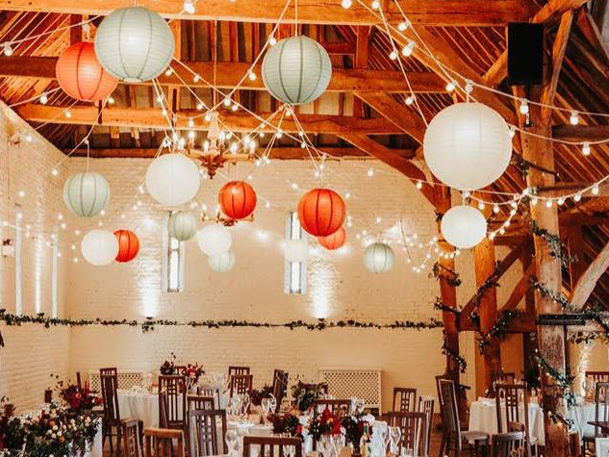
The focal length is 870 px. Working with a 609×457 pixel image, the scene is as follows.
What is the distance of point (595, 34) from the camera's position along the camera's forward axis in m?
8.32

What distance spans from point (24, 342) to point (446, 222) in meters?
6.77

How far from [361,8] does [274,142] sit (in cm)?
717

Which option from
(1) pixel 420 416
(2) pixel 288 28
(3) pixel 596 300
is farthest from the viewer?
(3) pixel 596 300

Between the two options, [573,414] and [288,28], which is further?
[288,28]

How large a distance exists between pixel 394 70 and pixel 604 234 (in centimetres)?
400

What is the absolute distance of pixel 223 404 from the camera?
1052 cm

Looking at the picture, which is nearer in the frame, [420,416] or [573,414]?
[420,416]

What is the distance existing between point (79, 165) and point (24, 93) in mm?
3427

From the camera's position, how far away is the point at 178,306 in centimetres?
1479

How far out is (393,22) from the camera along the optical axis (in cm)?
802

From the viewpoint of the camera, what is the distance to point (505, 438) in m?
4.85

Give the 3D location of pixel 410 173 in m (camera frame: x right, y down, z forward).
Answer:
(1.64, -0.85, 13.54)

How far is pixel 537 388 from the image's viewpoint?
893 centimetres

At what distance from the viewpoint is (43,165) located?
13467mm

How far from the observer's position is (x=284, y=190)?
592 inches

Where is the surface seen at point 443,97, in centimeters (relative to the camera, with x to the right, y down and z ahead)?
(192, -182, 1210)

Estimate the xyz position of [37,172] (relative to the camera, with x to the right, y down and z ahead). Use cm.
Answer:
(-410, -86, 1305)

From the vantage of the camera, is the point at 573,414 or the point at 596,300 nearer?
the point at 573,414

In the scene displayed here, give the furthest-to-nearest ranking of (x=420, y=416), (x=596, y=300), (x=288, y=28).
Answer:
(x=596, y=300) > (x=288, y=28) > (x=420, y=416)

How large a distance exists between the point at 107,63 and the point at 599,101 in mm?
6282

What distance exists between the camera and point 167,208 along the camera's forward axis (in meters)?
14.9

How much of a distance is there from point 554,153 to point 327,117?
340 centimetres
